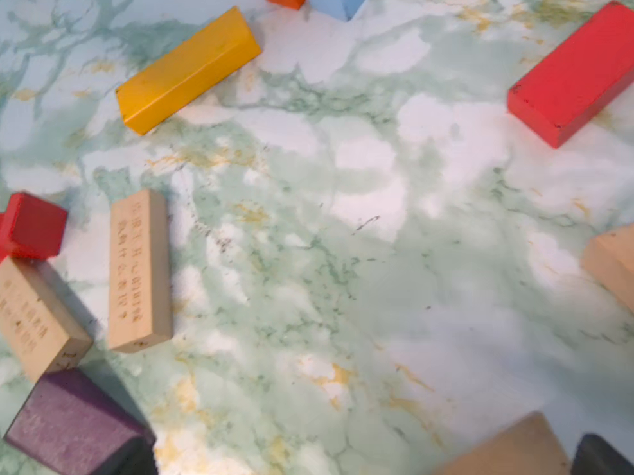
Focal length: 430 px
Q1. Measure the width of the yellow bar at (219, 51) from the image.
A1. 31 mm.

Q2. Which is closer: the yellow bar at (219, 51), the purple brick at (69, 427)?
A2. The purple brick.

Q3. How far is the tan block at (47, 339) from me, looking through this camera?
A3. 213 mm.

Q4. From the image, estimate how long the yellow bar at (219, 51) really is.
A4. 89 mm.

